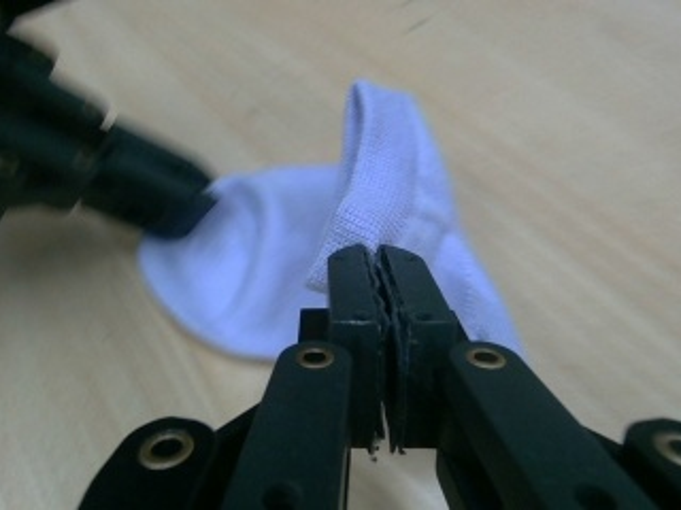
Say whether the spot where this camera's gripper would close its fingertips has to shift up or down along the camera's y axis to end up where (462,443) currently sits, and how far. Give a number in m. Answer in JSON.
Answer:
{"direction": "down", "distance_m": 0.019}

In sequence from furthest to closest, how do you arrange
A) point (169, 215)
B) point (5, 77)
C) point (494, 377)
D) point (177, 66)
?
point (177, 66), point (169, 215), point (5, 77), point (494, 377)

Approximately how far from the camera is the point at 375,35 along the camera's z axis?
0.238 metres

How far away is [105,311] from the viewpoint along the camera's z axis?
0.161 metres

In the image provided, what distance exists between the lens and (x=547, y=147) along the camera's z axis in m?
0.188

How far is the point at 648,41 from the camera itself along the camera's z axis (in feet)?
0.722

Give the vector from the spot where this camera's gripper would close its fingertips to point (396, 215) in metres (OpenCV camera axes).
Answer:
(0.009, -0.019, 0.015)

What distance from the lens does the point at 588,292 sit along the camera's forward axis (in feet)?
0.499

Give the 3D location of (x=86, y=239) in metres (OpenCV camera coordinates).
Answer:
(-0.100, -0.006, 0.178)

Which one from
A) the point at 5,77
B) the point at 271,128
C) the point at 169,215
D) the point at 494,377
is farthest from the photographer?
the point at 271,128

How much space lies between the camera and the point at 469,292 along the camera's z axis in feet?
0.433

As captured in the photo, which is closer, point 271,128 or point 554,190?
point 554,190

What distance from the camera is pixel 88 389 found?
0.145 metres

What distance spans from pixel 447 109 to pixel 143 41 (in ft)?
0.566

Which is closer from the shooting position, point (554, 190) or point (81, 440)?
point (81, 440)

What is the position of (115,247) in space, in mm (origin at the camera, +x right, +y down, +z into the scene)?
(-86, -3, 175)

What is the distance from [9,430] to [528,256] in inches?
7.00

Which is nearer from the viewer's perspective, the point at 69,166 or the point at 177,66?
the point at 69,166

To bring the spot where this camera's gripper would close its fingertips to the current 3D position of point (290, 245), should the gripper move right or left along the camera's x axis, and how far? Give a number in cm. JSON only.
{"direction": "left", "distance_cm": 2.4}

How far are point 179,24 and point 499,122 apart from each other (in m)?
0.185

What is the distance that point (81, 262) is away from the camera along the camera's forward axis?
17.3 centimetres

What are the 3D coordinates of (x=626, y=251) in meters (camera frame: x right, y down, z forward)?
(0.098, -0.001, 0.159)

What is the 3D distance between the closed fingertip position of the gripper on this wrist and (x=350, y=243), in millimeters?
15

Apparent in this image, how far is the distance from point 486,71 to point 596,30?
0.063m

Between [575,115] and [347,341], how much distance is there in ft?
0.561

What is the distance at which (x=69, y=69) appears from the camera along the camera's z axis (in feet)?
0.797

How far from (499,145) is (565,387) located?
0.100 m
